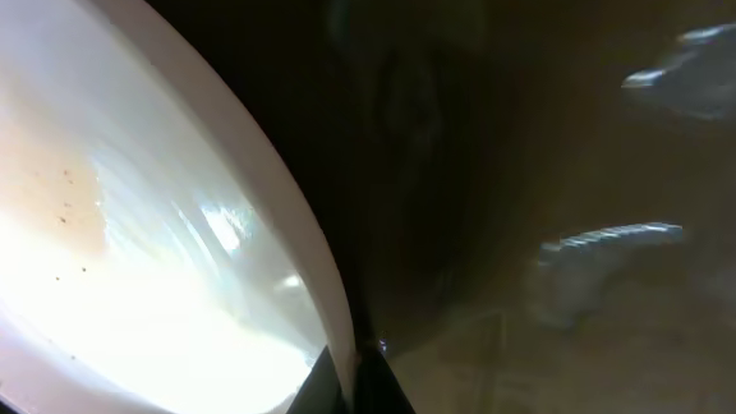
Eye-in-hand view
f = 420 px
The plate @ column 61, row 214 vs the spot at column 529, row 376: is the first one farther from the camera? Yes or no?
Yes.
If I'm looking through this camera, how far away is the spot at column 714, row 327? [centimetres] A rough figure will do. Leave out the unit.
7
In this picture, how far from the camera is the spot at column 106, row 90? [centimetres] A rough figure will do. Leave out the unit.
9
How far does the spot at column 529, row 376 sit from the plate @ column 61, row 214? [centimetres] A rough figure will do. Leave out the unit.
13
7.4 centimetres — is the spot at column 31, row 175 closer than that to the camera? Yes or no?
No.
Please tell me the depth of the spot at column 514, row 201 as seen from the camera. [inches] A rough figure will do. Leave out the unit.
3
